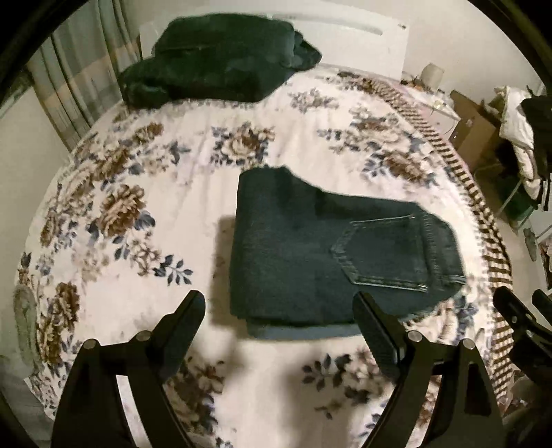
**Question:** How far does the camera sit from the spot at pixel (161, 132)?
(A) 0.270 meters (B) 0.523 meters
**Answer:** (B) 0.523 meters

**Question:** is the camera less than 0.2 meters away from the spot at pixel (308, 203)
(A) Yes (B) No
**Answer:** (B) No

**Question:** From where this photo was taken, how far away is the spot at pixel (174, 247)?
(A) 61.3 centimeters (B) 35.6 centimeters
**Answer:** (B) 35.6 centimeters

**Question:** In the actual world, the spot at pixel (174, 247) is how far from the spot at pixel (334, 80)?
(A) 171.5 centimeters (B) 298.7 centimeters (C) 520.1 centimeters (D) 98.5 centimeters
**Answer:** (D) 98.5 centimeters

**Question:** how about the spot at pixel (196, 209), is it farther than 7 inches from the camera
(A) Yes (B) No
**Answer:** (A) Yes

